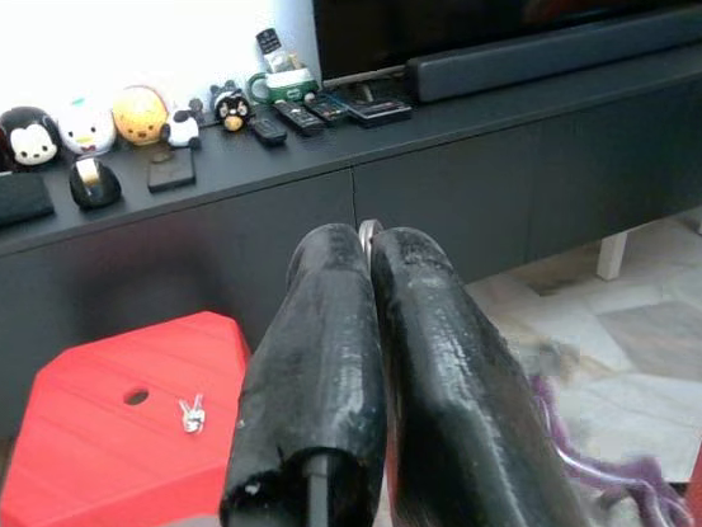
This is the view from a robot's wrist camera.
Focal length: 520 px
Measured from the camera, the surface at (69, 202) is eighty centimetres away.
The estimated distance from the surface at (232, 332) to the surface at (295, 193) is twenty-six centimetres.
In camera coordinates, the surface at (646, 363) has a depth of one hundred twelve centimetres.
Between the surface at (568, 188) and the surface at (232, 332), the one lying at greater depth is the surface at (568, 188).
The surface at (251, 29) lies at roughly one hundred six centimetres from the camera.
